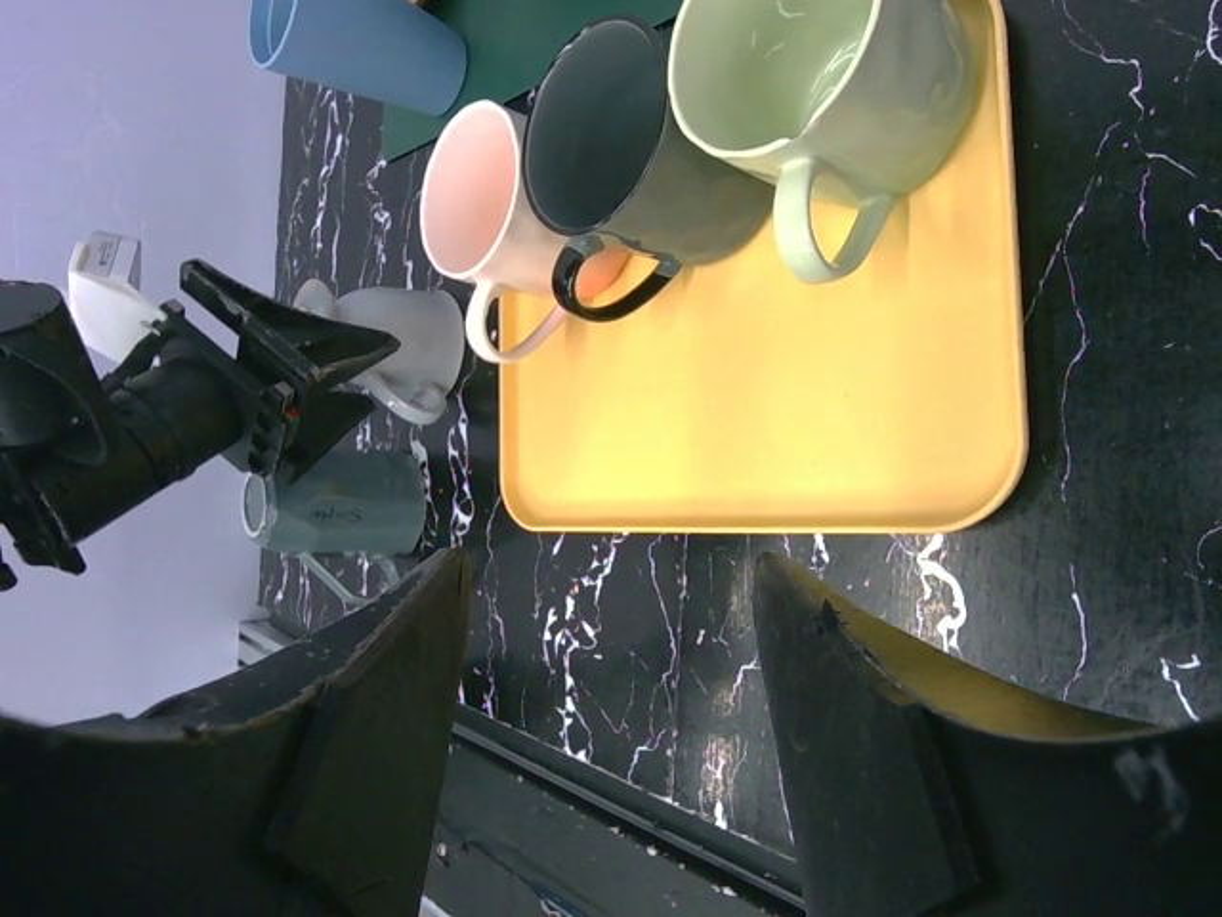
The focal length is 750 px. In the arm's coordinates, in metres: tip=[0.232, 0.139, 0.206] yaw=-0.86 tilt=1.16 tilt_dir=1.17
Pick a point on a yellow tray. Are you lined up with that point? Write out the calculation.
Yellow tray: pixel (757, 402)
Going straight down, the gripper lands at: (979, 550)
Offset right in the image ≈ -0.096 m
Offset up in the image ≈ 0.069 m
Image right, in the arm's axes = (cos(yaw), sin(yaw)) = (cos(-0.86), sin(-0.86)) = (0.652, -0.758)
Image up, in the arm's axes = (-sin(yaw), cos(yaw)) = (0.758, 0.652)
Move = offset right · image right + offset up · image up = -0.096 · (0.652, -0.758) + 0.069 · (0.758, 0.652) = (-0.010, 0.118) m
New position = tip + move = (0.232, 0.139) + (-0.010, 0.118) = (0.222, 0.257) m
Distance to move = √((-0.010)² + 0.118²) = 0.118 m
Lined up (within 0.02 m)? 0.118 ≥ 0.02, so no
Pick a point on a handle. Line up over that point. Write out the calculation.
Handle: pixel (804, 256)
Going straight down, the gripper lands at: (979, 550)
Offset right in the image ≈ -0.023 m
Offset up in the image ≈ 0.100 m
Image right, in the arm's axes = (cos(yaw), sin(yaw)) = (cos(-0.86), sin(-0.86)) = (0.652, -0.758)
Image up, in the arm's axes = (-sin(yaw), cos(yaw)) = (0.758, 0.652)
Move = offset right · image right + offset up · image up = -0.023 · (0.652, -0.758) + 0.100 · (0.758, 0.652) = (0.061, 0.083) m
New position = tip + move = (0.232, 0.139) + (0.061, 0.083) = (0.293, 0.222) m
Distance to move = √(0.061² + 0.083²) = 0.103 m
Already lined up (within 0.02 m)? 0.103 ≥ 0.02, so no
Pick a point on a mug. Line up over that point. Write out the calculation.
Mug: pixel (837, 100)
Going straight down, the gripper lands at: (979, 550)
Offset right in the image ≈ -0.002 m
Offset up in the image ≈ 0.143 m
Image right, in the arm's axes = (cos(yaw), sin(yaw)) = (cos(-0.86), sin(-0.86)) = (0.652, -0.758)
Image up, in the arm's axes = (-sin(yaw), cos(yaw)) = (0.758, 0.652)
Move = offset right · image right + offset up · image up = -0.002 · (0.652, -0.758) + 0.143 · (0.758, 0.652) = (0.107, 0.095) m
New position = tip + move = (0.232, 0.139) + (0.107, 0.095) = (0.339, 0.234) m
Distance to move = √(0.107² + 0.095²) = 0.143 m
Already lined up (within 0.02 m)? 0.143 ≥ 0.02, so no
